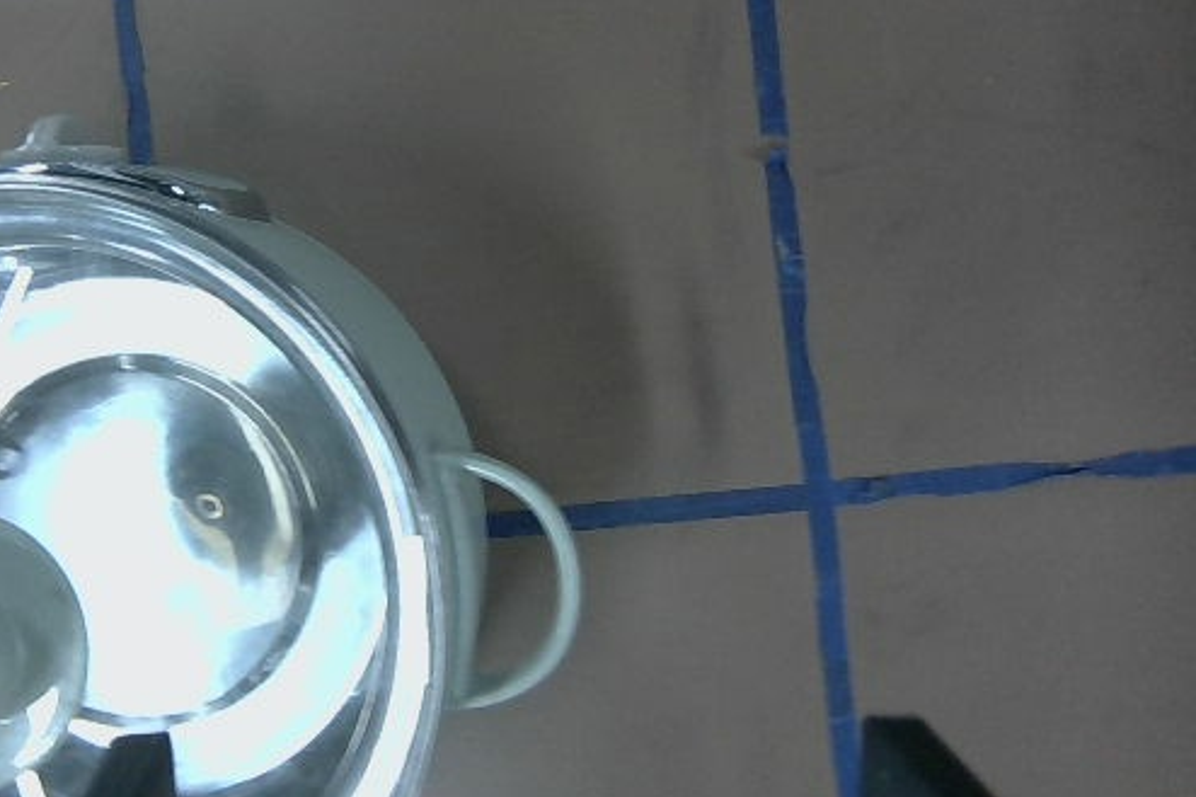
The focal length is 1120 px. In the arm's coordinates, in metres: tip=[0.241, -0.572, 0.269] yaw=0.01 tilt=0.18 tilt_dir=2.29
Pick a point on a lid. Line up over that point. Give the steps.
Lid: at (25, 480)
Spot straight below the gripper: (545, 524)
Offset right in the picture ≈ -0.183 m
Offset up in the picture ≈ 0.021 m
Picture right, in the arm's axes = (cos(yaw), sin(yaw)) = (cos(0.01), sin(0.01)) = (1.000, 0.010)
Picture up, in the arm's axes = (-sin(yaw), cos(yaw)) = (-0.010, 1.000)
Move = offset right × picture right + offset up × picture up = -0.183 × (1.000, 0.010) + 0.021 × (-0.010, 1.000) = (-0.183, 0.019) m
Target = tip + move = (0.241, -0.572) + (-0.183, 0.019) = (0.058, -0.553) m
Distance to move = √((-0.183)² + 0.019²) = 0.184 m
Lined up before moving (within 0.02 m)? 0.184 ≥ 0.02, so no
